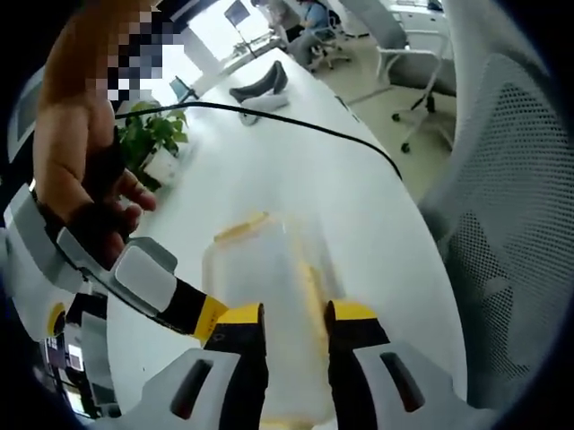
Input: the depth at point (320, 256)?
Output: Around 7.9 in.
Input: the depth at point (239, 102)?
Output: Around 17.8 in.
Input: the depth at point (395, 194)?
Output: Around 7.5 in.
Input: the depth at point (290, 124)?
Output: Around 13.8 in.
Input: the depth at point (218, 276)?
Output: Around 10.0 in.
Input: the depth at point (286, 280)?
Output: Around 8.1 in.
